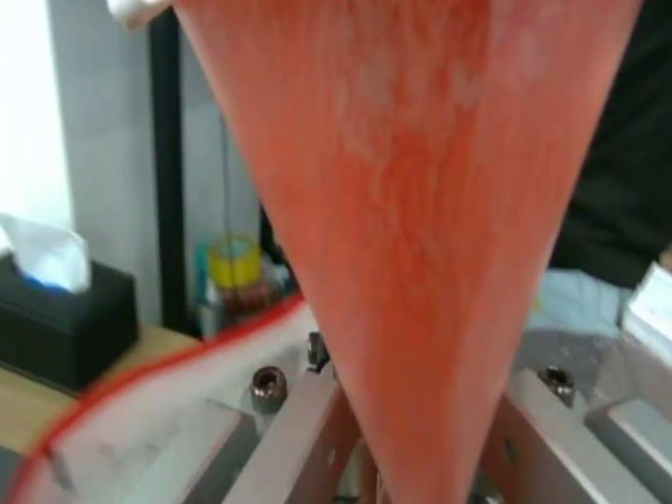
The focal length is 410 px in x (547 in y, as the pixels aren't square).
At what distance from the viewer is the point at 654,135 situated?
624 mm

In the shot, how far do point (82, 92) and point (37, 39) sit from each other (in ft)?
0.275

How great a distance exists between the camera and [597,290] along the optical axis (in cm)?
70.8

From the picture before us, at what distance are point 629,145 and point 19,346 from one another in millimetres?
930

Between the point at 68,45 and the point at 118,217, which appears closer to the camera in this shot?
the point at 68,45

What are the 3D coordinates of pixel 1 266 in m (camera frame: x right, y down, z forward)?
(-0.478, 0.015, 0.584)

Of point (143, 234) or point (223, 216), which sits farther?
point (223, 216)

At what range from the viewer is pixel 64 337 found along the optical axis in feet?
1.701

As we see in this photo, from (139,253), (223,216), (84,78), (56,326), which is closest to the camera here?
(56,326)

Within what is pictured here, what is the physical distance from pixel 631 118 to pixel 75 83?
2.872ft

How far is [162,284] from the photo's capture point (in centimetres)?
83.2

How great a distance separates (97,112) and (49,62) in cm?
9.6

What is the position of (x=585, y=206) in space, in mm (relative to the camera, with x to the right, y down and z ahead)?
(437, -60, 693)

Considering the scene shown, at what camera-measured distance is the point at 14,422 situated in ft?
1.682

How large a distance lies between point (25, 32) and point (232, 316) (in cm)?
51.4

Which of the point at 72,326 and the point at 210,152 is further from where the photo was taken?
the point at 210,152

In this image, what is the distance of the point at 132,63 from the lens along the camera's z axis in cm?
72.6

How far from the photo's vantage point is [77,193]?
679 mm

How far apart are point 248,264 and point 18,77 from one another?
1.537ft

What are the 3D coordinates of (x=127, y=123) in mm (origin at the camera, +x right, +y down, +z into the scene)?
(-377, -175, 743)

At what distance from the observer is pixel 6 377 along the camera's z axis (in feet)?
1.836

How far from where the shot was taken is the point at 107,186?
0.730 meters

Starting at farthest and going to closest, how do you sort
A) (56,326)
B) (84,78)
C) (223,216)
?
(223,216) > (84,78) > (56,326)
